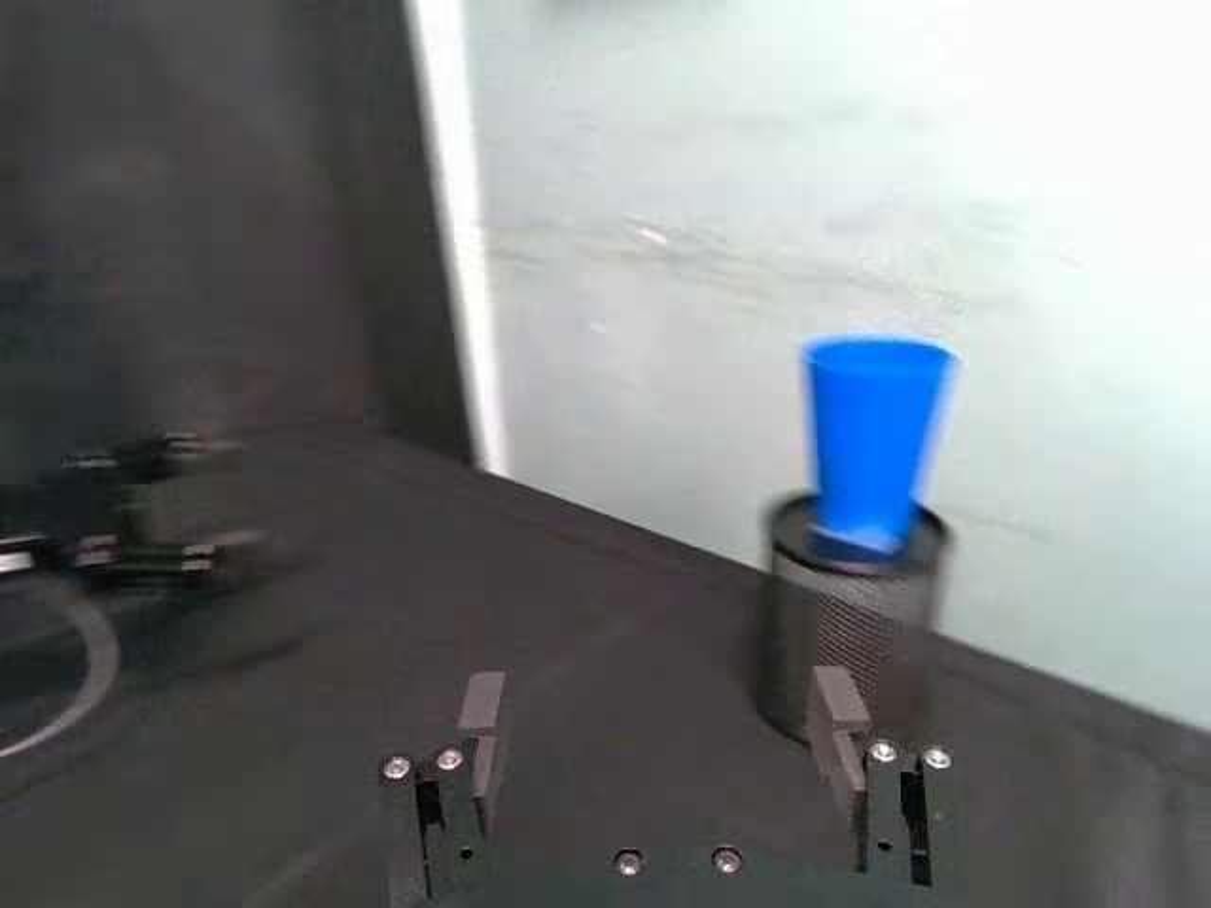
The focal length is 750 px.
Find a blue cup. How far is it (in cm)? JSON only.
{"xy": [877, 386], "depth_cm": 30.5}
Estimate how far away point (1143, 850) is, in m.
0.29
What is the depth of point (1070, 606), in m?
0.62
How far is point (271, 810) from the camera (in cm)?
32.7
